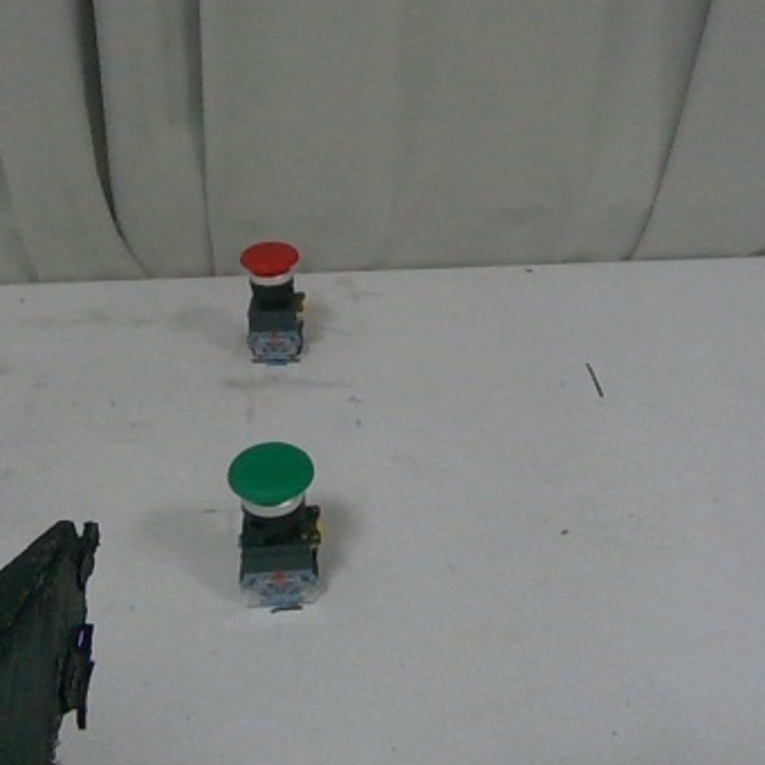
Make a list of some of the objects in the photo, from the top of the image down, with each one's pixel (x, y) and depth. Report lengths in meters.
red push button: [272, 259]; 0.581 m
green push button: [265, 476]; 0.397 m

